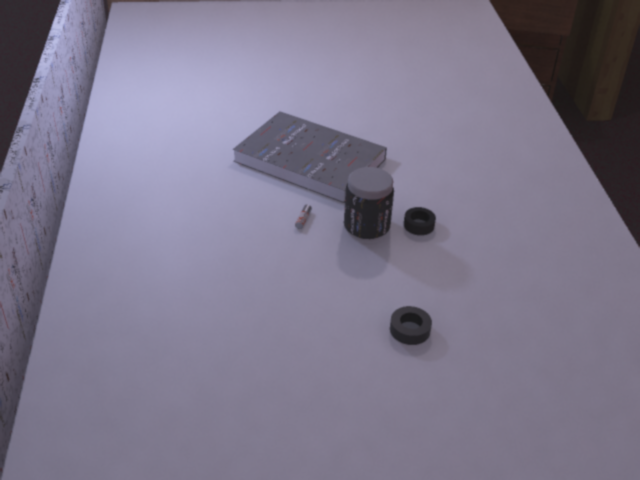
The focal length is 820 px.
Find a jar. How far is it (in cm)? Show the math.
Pixel: (368, 203)
Opposite edges: (366, 238), (371, 167)
Span in the image = √((371 − 366)² + (238 − 167)²) = 71 px
Actual span ≈ 11.2 cm
Depth = focal length × actual span ÷ span in the image = 820 × 11.2 ÷ 71 = 129.4 cm
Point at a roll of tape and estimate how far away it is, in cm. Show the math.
Pixel: (418, 226)
Opposite edges: (404, 218), (434, 223)
Span in the image = √((434 − 404)² + (223 − 218)²) = 30 px
Actual span ≈ 4.8 cm
Depth = focal length × actual span ÷ span in the image = 820 × 4.8 ÷ 30 = 131.2 cm
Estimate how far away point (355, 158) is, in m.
1.445
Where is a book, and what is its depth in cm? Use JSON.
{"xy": [307, 154], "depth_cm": 145.0}
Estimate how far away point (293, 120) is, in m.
1.536
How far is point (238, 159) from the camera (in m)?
1.466
